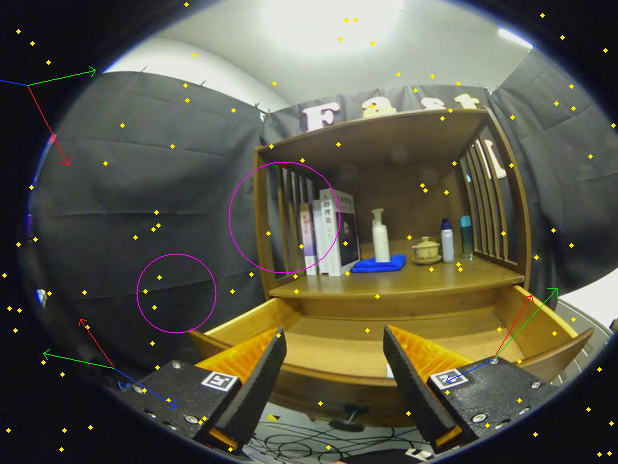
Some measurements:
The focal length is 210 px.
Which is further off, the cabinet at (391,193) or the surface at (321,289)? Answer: the cabinet at (391,193)
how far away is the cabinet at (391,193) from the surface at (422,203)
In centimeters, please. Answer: 11cm
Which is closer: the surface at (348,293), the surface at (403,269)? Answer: the surface at (348,293)
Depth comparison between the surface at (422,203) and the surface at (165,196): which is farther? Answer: the surface at (165,196)
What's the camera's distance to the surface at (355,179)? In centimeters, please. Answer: 72cm
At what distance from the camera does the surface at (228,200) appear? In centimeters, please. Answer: 107cm
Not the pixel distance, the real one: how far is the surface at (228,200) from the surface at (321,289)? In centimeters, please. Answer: 86cm
